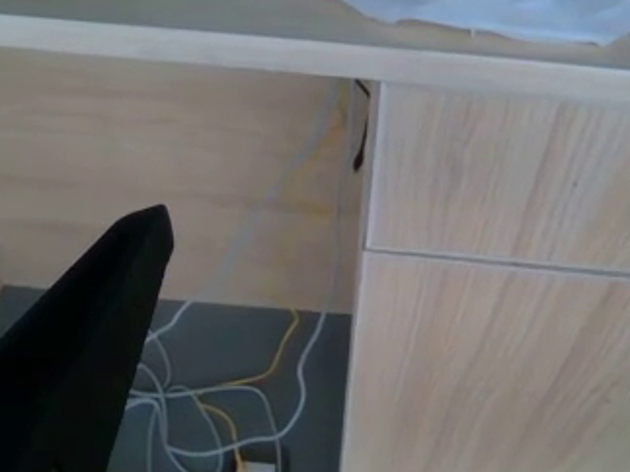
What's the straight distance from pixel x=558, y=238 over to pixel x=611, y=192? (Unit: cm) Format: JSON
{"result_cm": 4.3}
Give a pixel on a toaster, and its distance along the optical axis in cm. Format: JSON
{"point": null, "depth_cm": null}
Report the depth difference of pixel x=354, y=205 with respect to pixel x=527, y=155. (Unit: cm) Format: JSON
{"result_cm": 69.7}
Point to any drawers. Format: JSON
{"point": [570, 182]}
